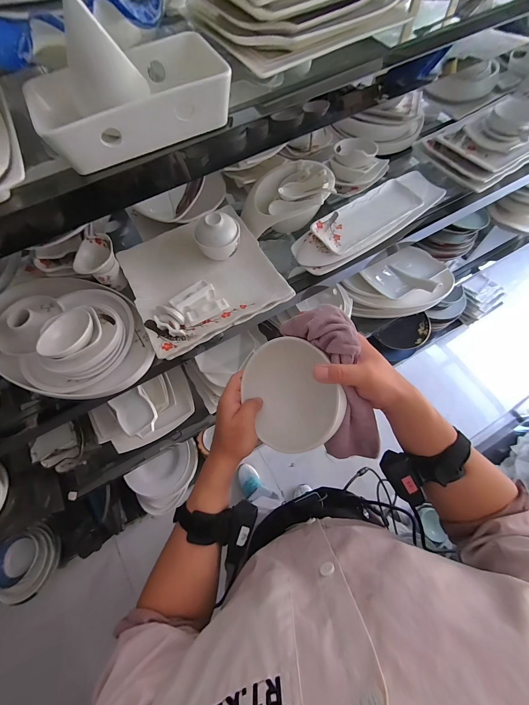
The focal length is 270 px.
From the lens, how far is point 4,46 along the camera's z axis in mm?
303

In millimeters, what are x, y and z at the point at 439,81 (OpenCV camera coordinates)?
(673, -1043, 1051)

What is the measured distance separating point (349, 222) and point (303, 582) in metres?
0.733

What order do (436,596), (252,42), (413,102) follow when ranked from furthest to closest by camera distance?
1. (413,102)
2. (252,42)
3. (436,596)

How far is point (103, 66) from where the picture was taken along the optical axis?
29.3cm

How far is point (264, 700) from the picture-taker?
173 mm

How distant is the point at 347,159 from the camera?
75.5 cm

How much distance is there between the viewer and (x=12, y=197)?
35.9 centimetres

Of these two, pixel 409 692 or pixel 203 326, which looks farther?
pixel 203 326

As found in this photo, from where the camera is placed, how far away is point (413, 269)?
1028 mm

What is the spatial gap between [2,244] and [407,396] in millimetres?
1715

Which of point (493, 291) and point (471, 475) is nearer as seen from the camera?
point (471, 475)

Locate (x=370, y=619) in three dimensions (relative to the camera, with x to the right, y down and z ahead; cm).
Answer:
(8.0, 20.1, 20.6)

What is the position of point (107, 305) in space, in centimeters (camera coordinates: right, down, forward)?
(-36.7, -11.0, 63.7)

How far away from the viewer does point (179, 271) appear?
0.704 metres

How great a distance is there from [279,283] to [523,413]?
64.79 inches

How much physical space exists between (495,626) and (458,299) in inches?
62.24

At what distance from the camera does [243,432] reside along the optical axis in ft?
1.214

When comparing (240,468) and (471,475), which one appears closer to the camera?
(471,475)

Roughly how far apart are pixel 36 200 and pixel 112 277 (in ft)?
0.987

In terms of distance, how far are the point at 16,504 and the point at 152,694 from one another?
1.462 meters

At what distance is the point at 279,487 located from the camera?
1.409 meters

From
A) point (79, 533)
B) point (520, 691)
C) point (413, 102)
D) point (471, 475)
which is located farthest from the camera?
point (79, 533)
